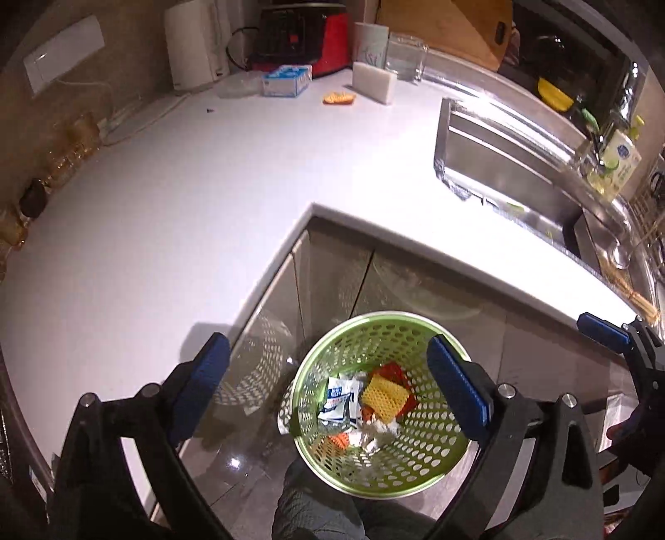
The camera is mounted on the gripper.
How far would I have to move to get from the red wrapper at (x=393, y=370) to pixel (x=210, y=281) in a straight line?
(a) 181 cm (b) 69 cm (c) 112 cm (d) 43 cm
d
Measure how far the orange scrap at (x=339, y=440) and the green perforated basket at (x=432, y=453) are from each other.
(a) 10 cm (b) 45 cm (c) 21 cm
c
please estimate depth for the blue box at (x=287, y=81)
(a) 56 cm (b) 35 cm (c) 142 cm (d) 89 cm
b
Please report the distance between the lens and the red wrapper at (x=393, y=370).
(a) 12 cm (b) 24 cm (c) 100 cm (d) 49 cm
d
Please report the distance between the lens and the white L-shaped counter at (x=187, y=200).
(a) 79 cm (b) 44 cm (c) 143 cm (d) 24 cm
d
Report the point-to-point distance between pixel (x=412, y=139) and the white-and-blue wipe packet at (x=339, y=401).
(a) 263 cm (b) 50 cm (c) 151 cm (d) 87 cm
b
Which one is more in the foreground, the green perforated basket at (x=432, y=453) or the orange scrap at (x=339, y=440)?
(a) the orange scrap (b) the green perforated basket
b
